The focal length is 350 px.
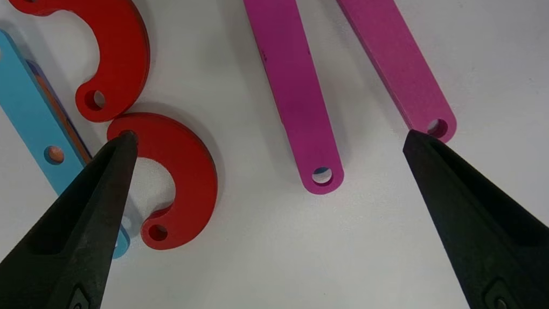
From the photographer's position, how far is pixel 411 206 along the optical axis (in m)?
0.18

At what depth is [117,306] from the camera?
194 millimetres

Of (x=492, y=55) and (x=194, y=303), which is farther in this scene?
(x=194, y=303)

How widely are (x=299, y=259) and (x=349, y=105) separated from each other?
0.09 m

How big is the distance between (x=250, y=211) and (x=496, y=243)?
0.380ft

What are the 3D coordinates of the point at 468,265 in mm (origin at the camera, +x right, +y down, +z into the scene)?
(49, 28, 92)

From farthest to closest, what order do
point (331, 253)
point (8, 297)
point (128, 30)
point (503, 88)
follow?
1. point (331, 253)
2. point (503, 88)
3. point (128, 30)
4. point (8, 297)

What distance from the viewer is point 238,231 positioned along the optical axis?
181 mm

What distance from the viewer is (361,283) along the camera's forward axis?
0.19m

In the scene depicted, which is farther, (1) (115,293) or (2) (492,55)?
(1) (115,293)

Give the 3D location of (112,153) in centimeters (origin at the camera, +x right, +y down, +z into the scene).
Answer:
(-5.0, 0.0, 10.2)

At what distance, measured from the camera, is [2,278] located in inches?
2.50

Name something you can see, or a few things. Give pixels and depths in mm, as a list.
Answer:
- pink bar (385, 46): 148 mm
- blue bar (21, 99): 143 mm

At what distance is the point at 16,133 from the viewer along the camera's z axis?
161 millimetres

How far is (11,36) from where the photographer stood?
139 millimetres

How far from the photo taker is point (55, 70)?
15.2 centimetres

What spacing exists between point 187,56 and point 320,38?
5.9 cm

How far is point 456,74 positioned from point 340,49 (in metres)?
0.05
